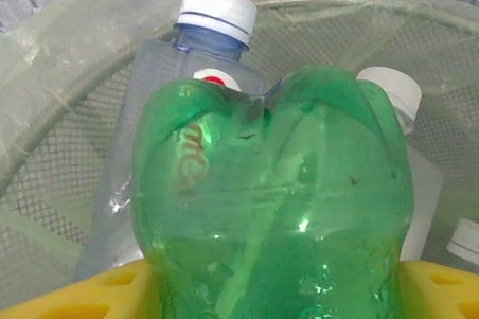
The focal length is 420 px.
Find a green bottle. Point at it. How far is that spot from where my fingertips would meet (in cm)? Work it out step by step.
Where the fingertips would meet: at (284, 280), depth ≈ 9.3 cm
Green bottle: at (272, 201), depth ≈ 7.4 cm
Forward = object depth − fingertip depth = 7.4 − 9.3 = -1.9 cm
Right of the fingertips ≈ -0.2 cm
Down from the fingertips ≈ -2.1 cm
Total distance = √(forward² + right² + down²) = √((-1.9)² + (-0.2)² + (-2.1)²) = 2.8 cm
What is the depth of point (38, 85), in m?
0.156
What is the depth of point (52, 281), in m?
0.155
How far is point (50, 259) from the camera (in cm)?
15.6
